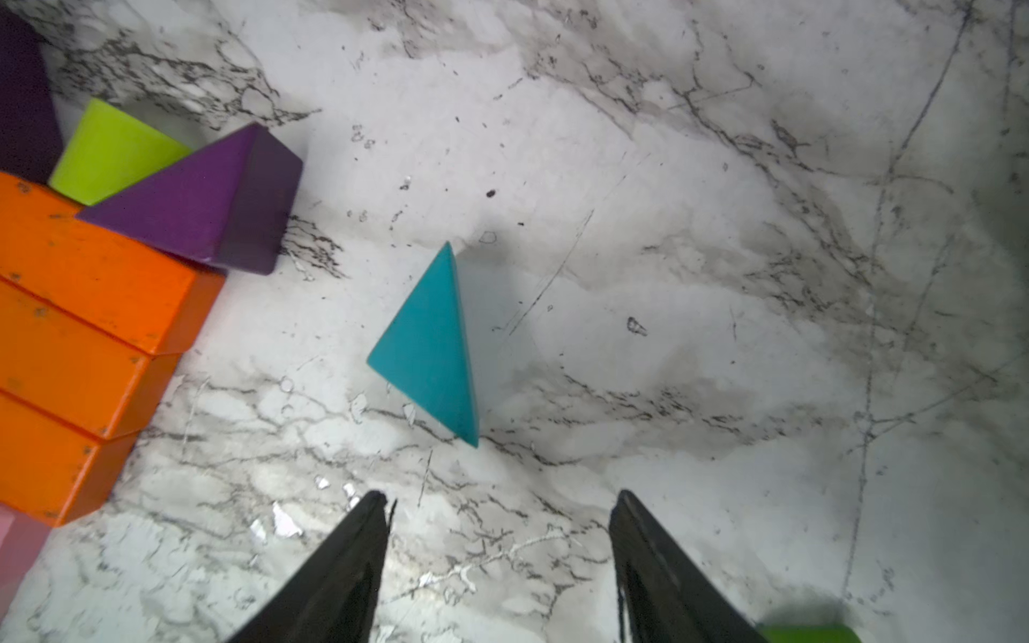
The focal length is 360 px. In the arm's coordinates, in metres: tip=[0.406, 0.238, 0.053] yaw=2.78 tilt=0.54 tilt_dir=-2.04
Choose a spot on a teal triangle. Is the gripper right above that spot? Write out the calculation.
Teal triangle: pixel (419, 353)
Where the gripper would land: (499, 470)
Offset right in the picture ~ -0.025 m
Offset up in the picture ~ 0.041 m
Picture right, in the arm's axes = (cos(yaw), sin(yaw)) = (cos(2.78), sin(2.78)) = (-0.935, 0.354)
Picture up, in the arm's axes = (-sin(yaw), cos(yaw)) = (-0.354, -0.935)
Move = offset right * picture right + offset up * picture up = -0.025 * (-0.935, 0.354) + 0.041 * (-0.354, -0.935) = (0.009, -0.047) m
Target = tip + move = (0.406, 0.238) + (0.009, -0.047) = (0.415, 0.191) m
Length of the move = sqrt(0.009**2 + (-0.047)**2) = 0.048 m
Lined up (within 0.02 m)? 0.048 >= 0.02, so no
